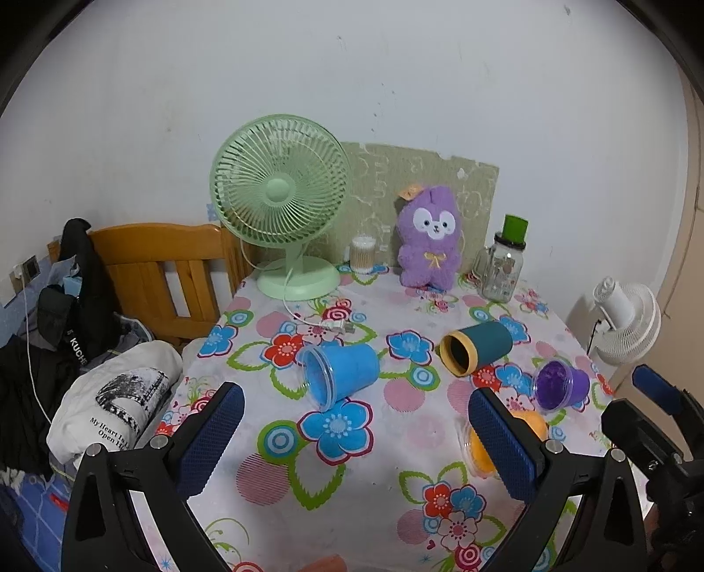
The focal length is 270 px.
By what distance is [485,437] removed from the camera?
89 millimetres

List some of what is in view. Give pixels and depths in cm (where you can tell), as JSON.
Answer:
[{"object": "green fan", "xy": [282, 207], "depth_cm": 36.7}, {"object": "wooden chair", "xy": [163, 277], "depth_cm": 63.7}, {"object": "white fan", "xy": [625, 321]}, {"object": "purple cup", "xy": [561, 385], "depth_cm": 27.2}, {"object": "cotton-swab jar", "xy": [363, 253], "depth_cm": 58.6}, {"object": "green lid", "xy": [515, 229], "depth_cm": 45.6}]

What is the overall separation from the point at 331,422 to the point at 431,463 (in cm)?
12.2

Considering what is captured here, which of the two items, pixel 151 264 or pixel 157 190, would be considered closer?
pixel 157 190

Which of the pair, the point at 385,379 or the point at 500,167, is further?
the point at 500,167

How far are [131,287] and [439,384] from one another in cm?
87.2

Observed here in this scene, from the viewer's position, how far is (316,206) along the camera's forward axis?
388 millimetres

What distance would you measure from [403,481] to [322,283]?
0.390m

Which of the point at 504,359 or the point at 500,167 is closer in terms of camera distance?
the point at 504,359

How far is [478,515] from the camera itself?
18.9 centimetres

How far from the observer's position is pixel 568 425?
26.5 centimetres

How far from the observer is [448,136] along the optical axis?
0.479 m

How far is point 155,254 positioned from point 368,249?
0.571 m

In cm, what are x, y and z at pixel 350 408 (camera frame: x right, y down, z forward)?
(-0.4, 12.2, 30.8)

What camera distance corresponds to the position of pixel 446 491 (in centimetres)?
21.7

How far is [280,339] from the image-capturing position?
408 mm

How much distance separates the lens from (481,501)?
0.202m

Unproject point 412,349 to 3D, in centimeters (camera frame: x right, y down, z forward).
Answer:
(8.9, 6.6, 40.2)
